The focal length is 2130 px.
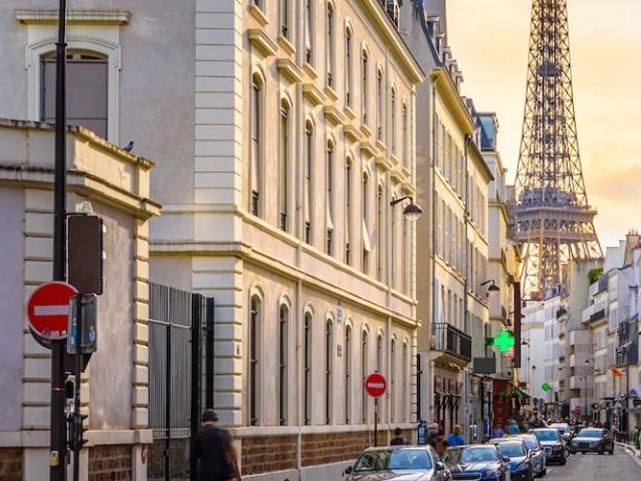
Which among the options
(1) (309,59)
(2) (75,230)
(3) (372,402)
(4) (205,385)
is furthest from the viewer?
(3) (372,402)

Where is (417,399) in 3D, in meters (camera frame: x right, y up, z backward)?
(3.16, -5.19, -69.77)

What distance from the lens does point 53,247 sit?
24279mm

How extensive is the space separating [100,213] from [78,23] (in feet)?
33.2

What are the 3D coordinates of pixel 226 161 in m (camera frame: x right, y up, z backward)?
(-1.62, 1.37, -37.28)

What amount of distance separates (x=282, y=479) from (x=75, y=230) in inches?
715

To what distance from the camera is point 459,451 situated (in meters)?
48.1

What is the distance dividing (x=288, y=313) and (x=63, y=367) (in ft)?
68.6

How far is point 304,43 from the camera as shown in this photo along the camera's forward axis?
148ft

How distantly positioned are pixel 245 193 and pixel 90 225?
13.3 metres

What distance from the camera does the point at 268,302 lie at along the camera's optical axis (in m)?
41.5

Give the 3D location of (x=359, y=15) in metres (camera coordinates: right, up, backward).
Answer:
(1.00, 5.80, -54.90)

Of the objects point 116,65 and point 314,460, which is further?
point 314,460

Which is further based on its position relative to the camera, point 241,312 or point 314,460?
point 314,460

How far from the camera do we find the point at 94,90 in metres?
37.5

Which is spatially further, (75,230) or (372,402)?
(372,402)

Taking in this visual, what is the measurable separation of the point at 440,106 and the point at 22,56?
133 ft

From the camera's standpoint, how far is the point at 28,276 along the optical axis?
86.6 feet

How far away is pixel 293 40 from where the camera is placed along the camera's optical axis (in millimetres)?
43818

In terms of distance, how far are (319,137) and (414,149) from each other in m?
22.4

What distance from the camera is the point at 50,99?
37589 mm

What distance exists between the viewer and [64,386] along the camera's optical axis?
23182 mm

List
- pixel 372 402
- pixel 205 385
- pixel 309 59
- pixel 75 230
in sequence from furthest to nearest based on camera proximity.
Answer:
pixel 372 402 → pixel 309 59 → pixel 205 385 → pixel 75 230
